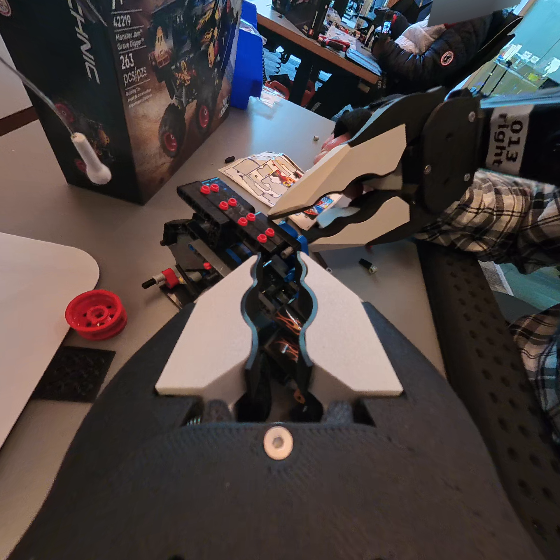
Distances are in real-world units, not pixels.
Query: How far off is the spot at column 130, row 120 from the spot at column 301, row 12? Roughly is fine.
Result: approx 159 centimeters
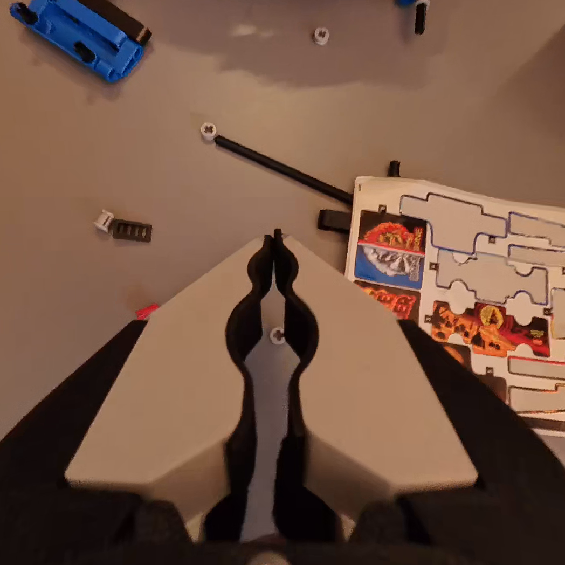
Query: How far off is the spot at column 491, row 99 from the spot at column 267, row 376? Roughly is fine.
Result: approx 18 centimeters
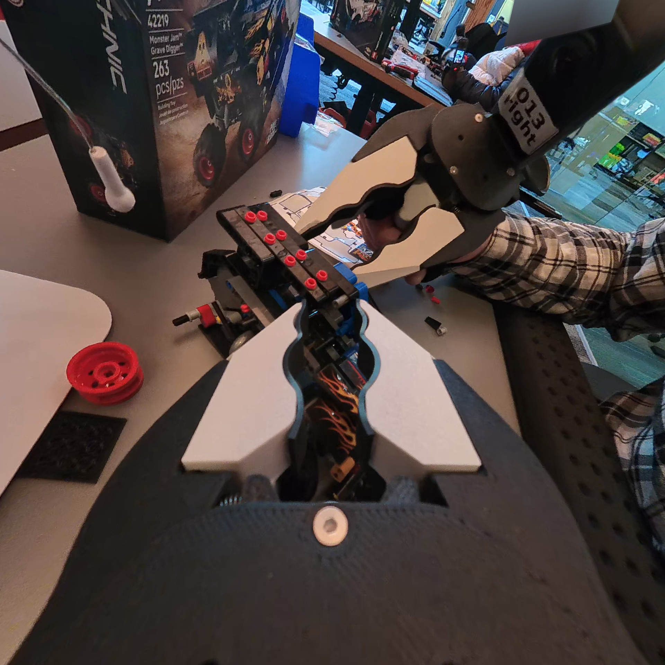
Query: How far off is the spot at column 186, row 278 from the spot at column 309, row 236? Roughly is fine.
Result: approx 12 centimeters
